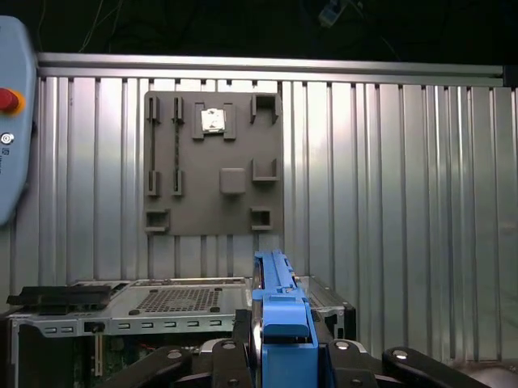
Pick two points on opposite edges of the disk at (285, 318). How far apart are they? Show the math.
Actual size ≈ 2.4 cm
Edges: (252, 318), (313, 318)
Size in the image = 313 - 252 = 61 px
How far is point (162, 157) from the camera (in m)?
0.479
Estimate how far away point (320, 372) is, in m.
0.113
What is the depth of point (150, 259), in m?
0.482
